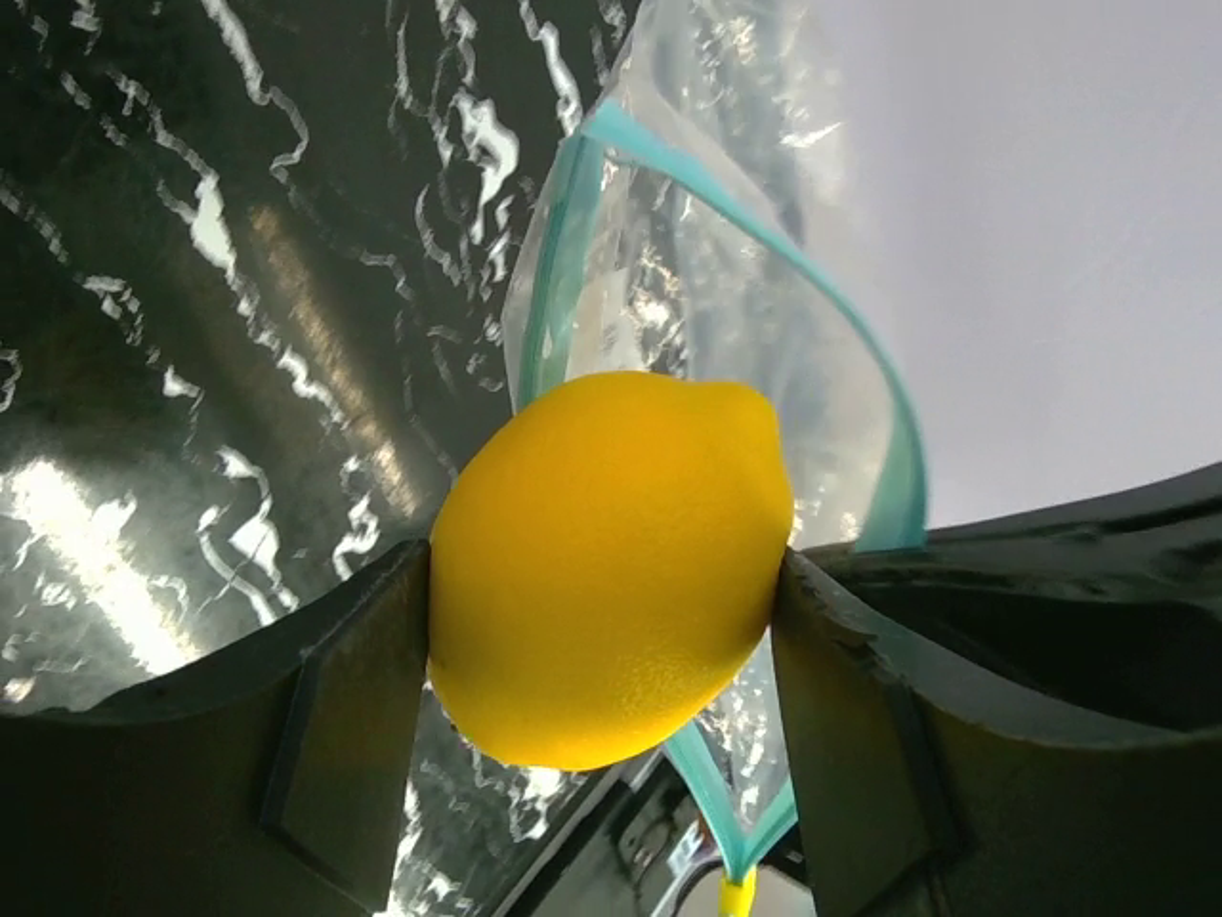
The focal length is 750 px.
<question>I need the width of the yellow fruit. Roughly is fine.</question>
<answer>Approximately 6 cm.</answer>
<question>What depth would a depth sensor at the camera report for the yellow fruit? Roughly is fine.</question>
<answer>12 cm from the camera.</answer>
